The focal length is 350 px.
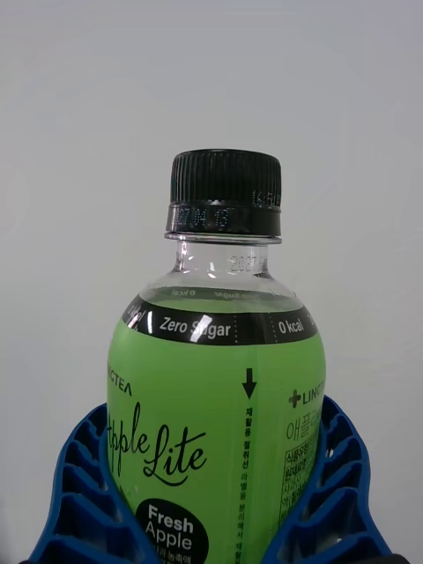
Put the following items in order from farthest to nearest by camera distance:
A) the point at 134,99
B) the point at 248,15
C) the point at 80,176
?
the point at 80,176
the point at 134,99
the point at 248,15

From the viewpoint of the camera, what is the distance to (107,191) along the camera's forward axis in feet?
1.06

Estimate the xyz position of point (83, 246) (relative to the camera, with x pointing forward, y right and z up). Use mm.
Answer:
(337, -121, 37)

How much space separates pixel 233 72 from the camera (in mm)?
270

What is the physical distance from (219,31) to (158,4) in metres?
0.07

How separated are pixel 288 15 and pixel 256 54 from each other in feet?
0.11

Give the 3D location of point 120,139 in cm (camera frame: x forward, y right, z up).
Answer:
(31.5, -8.0, 13.3)

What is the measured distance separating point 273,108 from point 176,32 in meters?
0.12

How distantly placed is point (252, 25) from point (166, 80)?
79 millimetres

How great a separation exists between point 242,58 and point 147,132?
0.320ft

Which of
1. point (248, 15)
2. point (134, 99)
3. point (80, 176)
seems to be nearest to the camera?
point (248, 15)

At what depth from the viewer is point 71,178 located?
336 millimetres

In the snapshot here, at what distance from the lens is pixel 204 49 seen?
0.28 meters

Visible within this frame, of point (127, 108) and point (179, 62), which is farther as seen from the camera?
point (127, 108)

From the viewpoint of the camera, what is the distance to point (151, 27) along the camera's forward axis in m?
0.30

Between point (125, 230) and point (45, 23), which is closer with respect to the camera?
point (125, 230)

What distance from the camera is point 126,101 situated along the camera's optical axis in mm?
310

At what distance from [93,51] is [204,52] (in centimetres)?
11.7

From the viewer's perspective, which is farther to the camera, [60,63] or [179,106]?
[60,63]

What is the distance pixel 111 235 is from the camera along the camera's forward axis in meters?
0.32

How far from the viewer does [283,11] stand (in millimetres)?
260

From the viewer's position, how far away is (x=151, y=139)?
0.30 metres

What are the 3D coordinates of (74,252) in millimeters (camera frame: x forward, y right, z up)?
(341, -131, 32)
